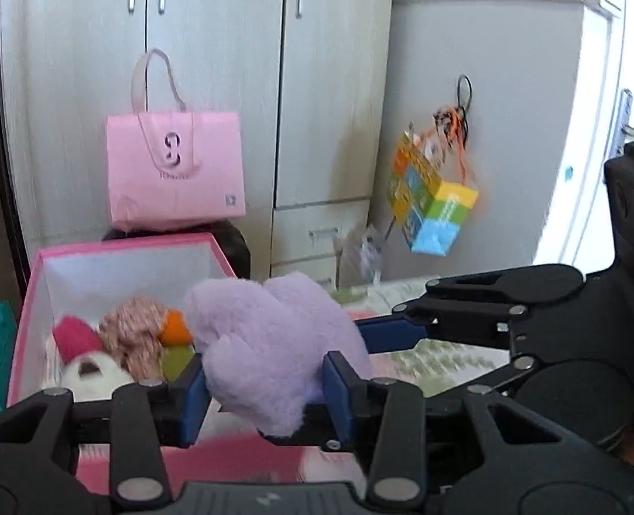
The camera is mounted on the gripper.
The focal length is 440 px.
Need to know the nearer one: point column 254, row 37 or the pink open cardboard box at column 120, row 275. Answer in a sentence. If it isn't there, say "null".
Depth-wise, of point column 254, row 37 and the pink open cardboard box at column 120, row 275, the nearer is the pink open cardboard box at column 120, row 275.
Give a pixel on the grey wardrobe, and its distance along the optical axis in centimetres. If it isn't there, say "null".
column 220, row 47, 96.7 cm
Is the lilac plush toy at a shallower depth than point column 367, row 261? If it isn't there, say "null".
Yes.
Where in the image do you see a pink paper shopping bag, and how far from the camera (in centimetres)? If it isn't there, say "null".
column 176, row 170, 94.0 cm
